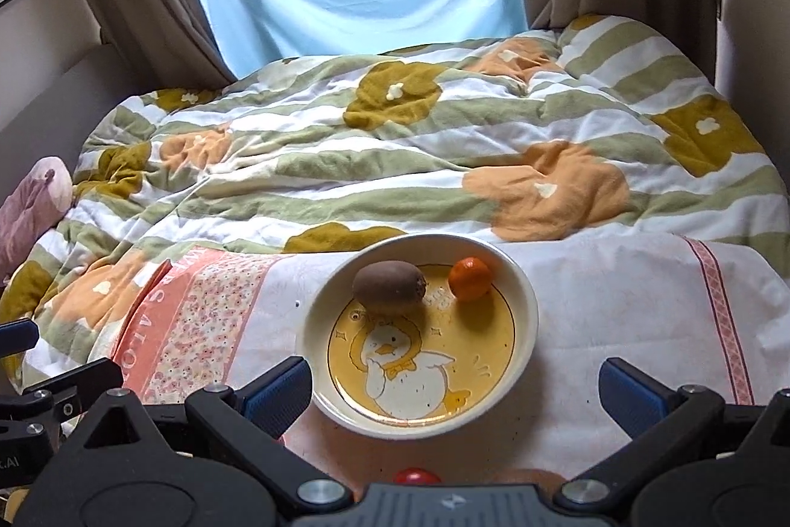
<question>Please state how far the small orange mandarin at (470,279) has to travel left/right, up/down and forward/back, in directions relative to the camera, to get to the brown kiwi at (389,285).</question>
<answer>6.8 centimetres left, 0.6 centimetres down, 0.0 centimetres back.</answer>
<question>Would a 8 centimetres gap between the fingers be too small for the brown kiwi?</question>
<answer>No.</answer>
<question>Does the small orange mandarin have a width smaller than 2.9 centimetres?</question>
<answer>No.</answer>
